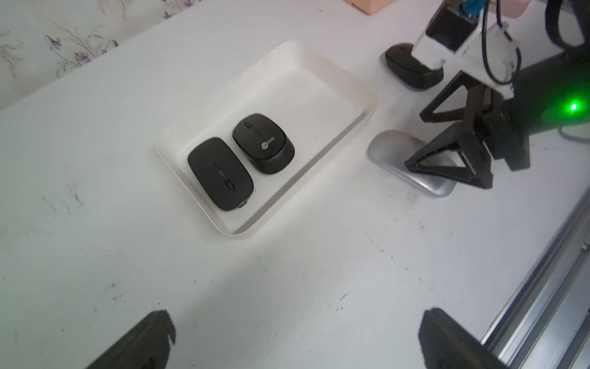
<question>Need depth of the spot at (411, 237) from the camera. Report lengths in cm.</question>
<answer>31.3 cm</answer>
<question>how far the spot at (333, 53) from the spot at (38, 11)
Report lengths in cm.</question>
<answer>50.3 cm</answer>
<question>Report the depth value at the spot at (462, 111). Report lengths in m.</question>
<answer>0.300 m</answer>
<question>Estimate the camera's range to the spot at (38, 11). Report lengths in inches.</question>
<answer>17.1 in</answer>
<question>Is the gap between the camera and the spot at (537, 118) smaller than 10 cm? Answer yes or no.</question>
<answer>No</answer>
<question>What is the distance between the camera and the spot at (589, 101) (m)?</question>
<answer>0.197 m</answer>
